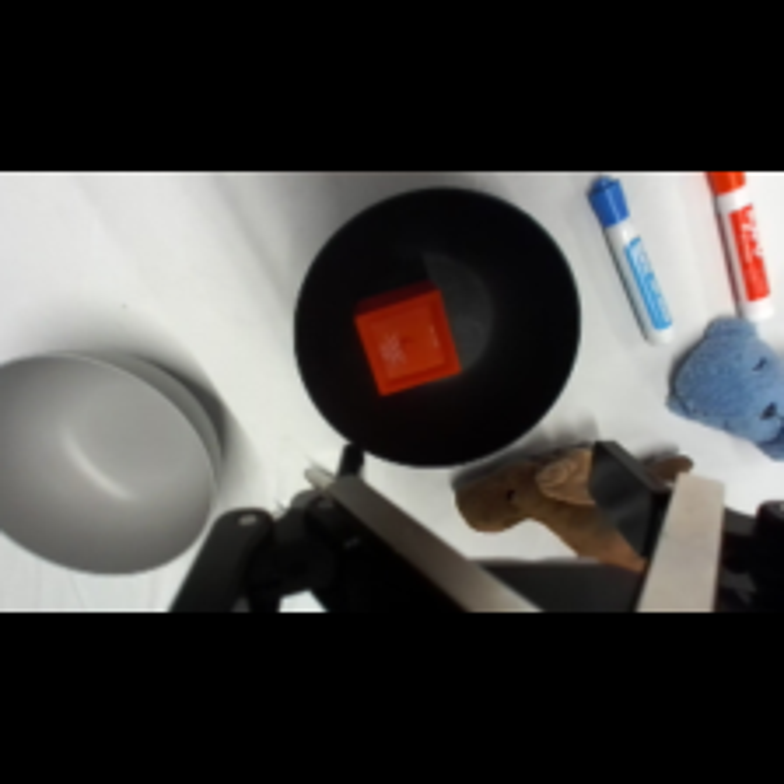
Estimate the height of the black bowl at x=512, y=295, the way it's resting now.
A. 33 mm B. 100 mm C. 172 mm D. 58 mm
D
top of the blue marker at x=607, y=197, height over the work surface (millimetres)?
16 mm
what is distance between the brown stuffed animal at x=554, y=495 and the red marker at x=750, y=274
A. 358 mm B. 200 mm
B
